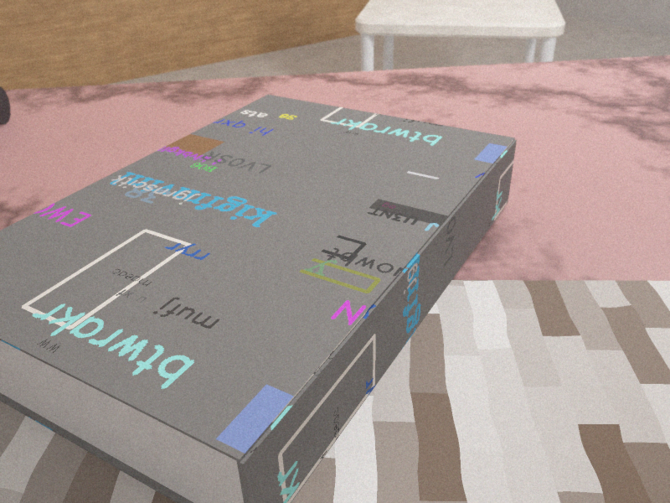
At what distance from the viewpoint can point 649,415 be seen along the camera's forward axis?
19.9 centimetres

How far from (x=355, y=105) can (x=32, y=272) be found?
0.965 feet

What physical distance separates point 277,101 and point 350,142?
7.6cm

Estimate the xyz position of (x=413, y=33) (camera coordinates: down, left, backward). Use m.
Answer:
(-0.461, -0.166, -1.307)

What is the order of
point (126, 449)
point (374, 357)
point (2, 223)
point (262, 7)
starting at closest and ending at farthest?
point (126, 449) < point (374, 357) < point (2, 223) < point (262, 7)

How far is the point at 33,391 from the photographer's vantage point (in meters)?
0.198

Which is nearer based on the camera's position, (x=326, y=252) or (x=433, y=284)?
(x=326, y=252)

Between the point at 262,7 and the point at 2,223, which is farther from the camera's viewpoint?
the point at 262,7

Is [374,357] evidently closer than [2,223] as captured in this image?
Yes

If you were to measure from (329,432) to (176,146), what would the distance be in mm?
176

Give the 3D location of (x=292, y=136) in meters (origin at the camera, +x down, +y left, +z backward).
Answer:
(-0.058, 0.021, -0.311)

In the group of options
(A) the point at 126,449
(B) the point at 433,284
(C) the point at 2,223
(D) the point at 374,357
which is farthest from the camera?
(C) the point at 2,223

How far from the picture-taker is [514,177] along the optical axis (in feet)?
1.148

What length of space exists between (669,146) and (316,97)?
0.802ft

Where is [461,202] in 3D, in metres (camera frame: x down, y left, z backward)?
(-0.020, -0.051, -0.250)

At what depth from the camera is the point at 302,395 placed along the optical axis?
16.4 cm

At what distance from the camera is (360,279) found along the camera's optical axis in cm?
20.5

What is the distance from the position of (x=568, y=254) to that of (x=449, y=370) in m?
0.101

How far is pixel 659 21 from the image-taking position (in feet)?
9.539

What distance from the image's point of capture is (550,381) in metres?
0.213

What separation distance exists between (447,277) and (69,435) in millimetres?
153

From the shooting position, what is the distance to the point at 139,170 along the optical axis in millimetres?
282

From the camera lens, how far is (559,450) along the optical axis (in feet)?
0.618
